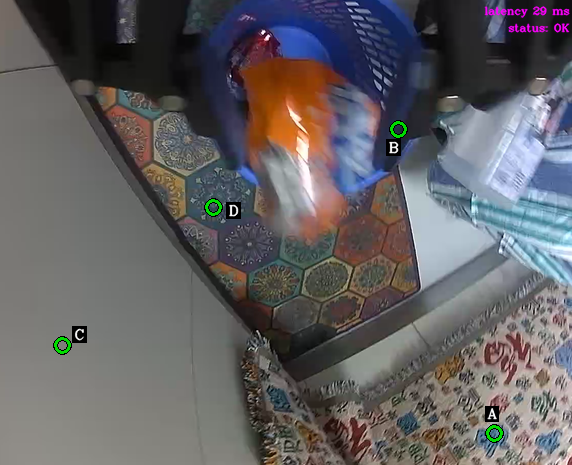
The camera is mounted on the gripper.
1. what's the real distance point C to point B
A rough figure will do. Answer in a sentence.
From point C to point B it is 33 cm.
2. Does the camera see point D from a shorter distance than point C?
no
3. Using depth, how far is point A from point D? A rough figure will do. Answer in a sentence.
As the crow flies, point A to point D is 74 cm.
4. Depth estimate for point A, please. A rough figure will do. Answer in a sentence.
The depth at point A is 44 cm.
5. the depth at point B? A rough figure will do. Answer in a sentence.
From the viewpoint of this photo, point B is 8 cm away.
